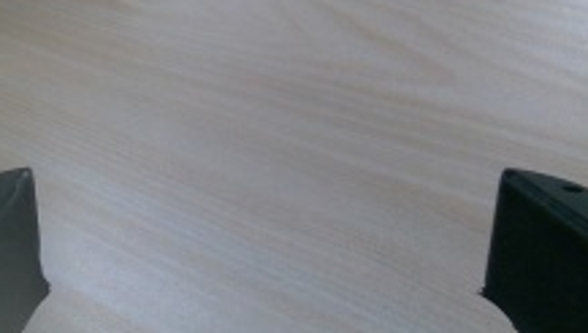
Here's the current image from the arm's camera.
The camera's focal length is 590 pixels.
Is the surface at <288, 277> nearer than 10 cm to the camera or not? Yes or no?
No
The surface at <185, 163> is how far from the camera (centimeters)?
20.7 cm
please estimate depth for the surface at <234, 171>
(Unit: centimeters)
20.5 cm
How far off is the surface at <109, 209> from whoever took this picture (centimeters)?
19.6 cm
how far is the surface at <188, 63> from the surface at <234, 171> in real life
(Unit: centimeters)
5.6 cm
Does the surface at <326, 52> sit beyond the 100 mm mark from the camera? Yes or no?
Yes
